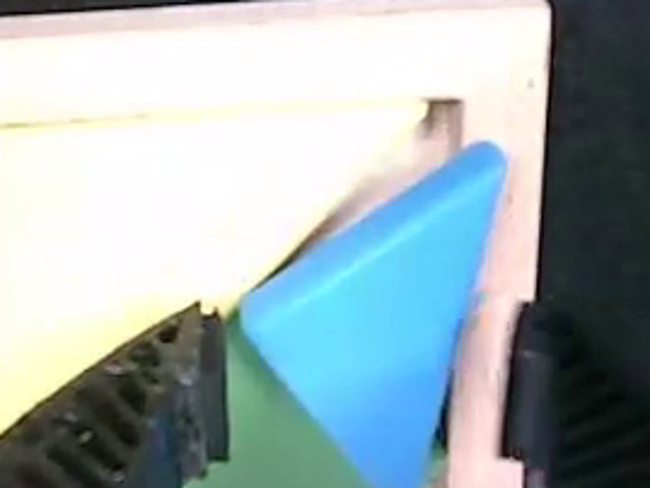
What's the distance to the tray near <27, 39> from the camera position? A rough figure will do. Don't use digits.
One hundred twenty millimetres.
Guess how far the blue triangle near <378, 300> is from the lens. A rough figure will do. Don't use digits.
One hundred twenty-seven millimetres.
Please tell me the depth of point <138, 172> as seen from the camera. A rough figure will do. Don't use digits.
One hundred thirty millimetres.
Point <187, 27> — depth? A rough figure will do. Don't use digits.
One hundred twenty-two millimetres.
How far from the camera would you say point <573, 351> is? A rough figure will do. Don't use digits.
One hundred nineteen millimetres.
Depth reading at point <598, 49>? A rough figure will do. Don't use digits.
One hundred thirty-eight millimetres.
In three-dimensional space, how far apart are the tray near <27, 39> and the blue triangle near <378, 300>? A rough figure will do. Don't use digits.
Forty-nine millimetres.
